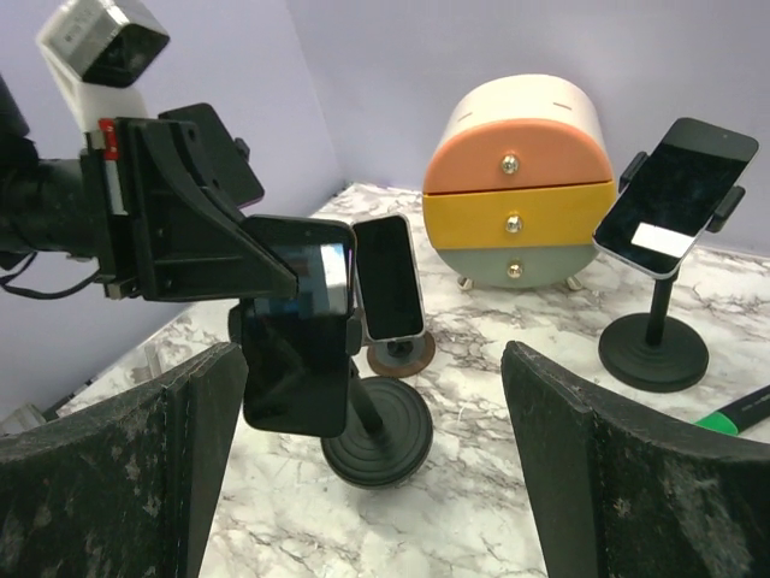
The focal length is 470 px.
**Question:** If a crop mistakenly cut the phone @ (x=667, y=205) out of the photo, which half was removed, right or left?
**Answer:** right

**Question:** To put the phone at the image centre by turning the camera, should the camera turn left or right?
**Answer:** right

